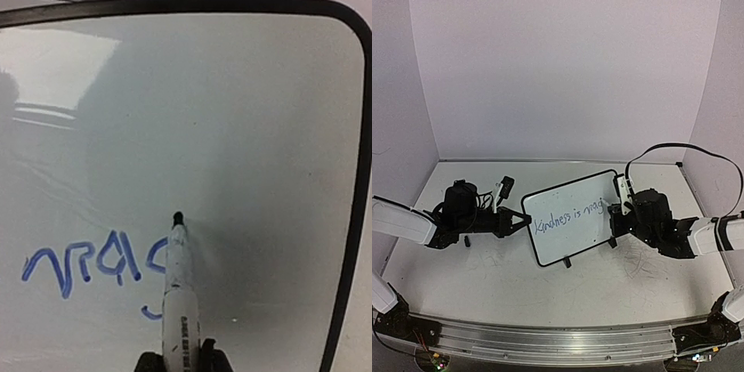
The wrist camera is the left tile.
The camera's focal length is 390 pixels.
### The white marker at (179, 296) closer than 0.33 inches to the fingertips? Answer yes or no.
No

